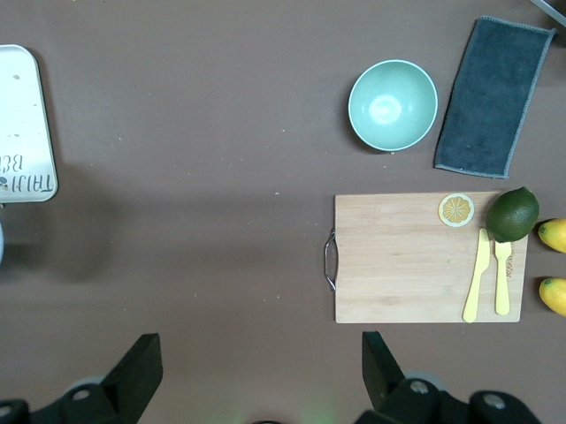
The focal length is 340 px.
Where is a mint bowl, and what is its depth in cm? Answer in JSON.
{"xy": [393, 105], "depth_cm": 55.7}
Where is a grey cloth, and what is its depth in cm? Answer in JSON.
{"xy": [493, 98], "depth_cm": 54.9}
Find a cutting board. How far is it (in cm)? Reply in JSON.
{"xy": [398, 256], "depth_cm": 60.2}
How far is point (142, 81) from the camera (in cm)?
57.6
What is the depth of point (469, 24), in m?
0.537
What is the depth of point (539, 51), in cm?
53.4
